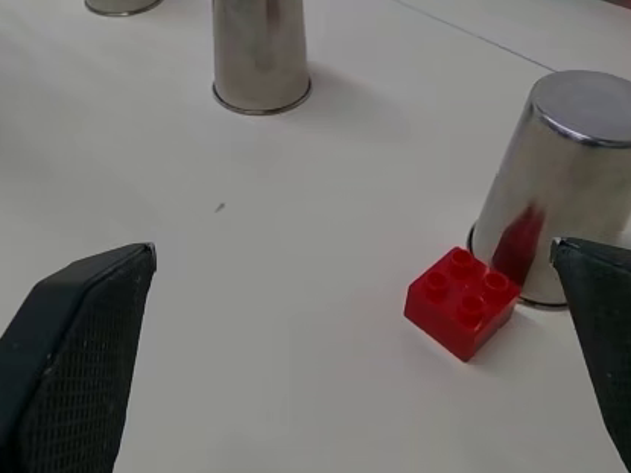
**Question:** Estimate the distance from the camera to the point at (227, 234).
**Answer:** 273 mm

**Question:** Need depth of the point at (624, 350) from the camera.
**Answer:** 84 mm

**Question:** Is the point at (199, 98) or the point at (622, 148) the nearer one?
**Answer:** the point at (622, 148)

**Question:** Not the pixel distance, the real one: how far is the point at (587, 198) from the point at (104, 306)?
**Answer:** 184 mm

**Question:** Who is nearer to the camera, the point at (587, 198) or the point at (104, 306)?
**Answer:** the point at (104, 306)

